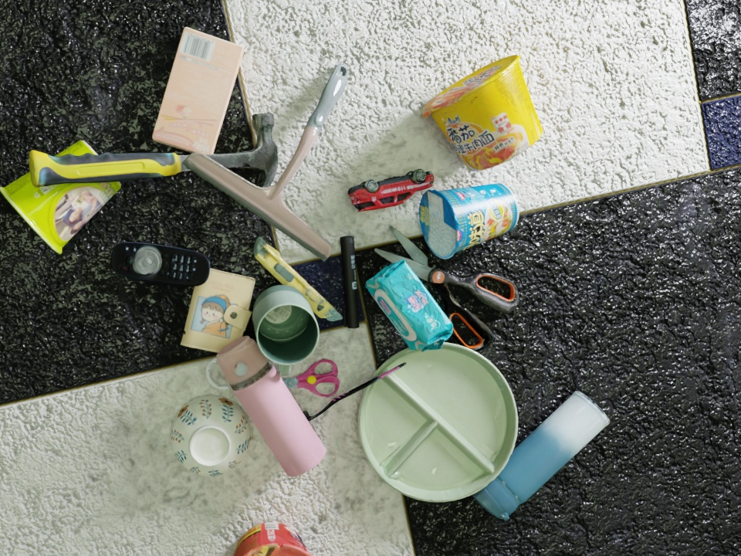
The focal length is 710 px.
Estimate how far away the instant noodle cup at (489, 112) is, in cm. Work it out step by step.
Edges: (422, 113), (519, 58)
Physical size parallel to the image plane ≈ 15.1 cm
Apparent size = √((519 − 422)² + (113 − 58)²) = 112 px
Depth = focal length × physical size / apparent size = 710 × 15.1 / 112 = 95.7 cm
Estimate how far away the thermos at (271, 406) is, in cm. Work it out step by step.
Edges: (230, 343), (311, 470)
Physical size parallel to the image plane ≈ 20.6 cm
Apparent size = √((311 − 230)² + (470 − 343)²) = 151 px
Depth = focal length × physical size / apparent size = 710 × 20.6 / 151 = 96.9 cm
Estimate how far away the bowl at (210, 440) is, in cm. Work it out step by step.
Edges: (211, 395), (211, 476)
Physical size parallel to the image plane ≈ 11.3 cm
Apparent size = 476 − 395 = 81 px
Depth = focal length × physical size / apparent size = 710 × 11.3 / 81 = 99.0 cm
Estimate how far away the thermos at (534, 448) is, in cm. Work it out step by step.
Edges: (485, 509), (595, 403)
Physical size parallel to the image plane ≈ 22.3 cm
Apparent size = √((595 − 485)² + (509 − 403)²) = 153 px
Depth = focal length × physical size / apparent size = 710 × 22.3 / 153 = 103.5 cm
